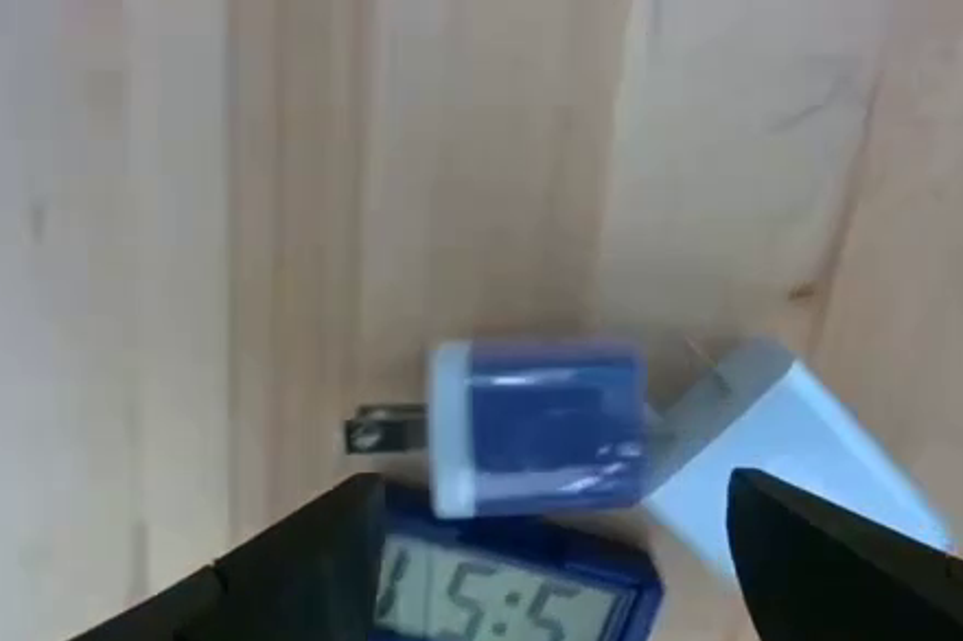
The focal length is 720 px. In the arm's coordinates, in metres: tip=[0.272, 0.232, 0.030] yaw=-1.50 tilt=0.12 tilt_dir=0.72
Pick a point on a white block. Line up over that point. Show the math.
White block: pixel (804, 447)
Where the gripper would land: (571, 485)
Gap right in the image ~ 0.038 m
Gap up in the image ~ 0.005 m
Image right, in the arm's axes = (cos(yaw), sin(yaw)) = (cos(-1.50), sin(-1.50)) = (0.071, -0.997)
Image up, in the arm's axes = (-sin(yaw), cos(yaw)) = (0.997, 0.071)
Move = gap right * image right + gap up * image up = 0.038 * (0.071, -0.997) + 0.005 * (0.997, 0.071) = (0.008, -0.038) m
Goal = tip + move = (0.272, 0.232) + (0.008, -0.038) = (0.280, 0.194) m
Distance to move = sqrt(0.008**2 + (-0.038)**2) = 0.039 m
Lined up already (within 0.02 m)? 0.039 >= 0.02, so no
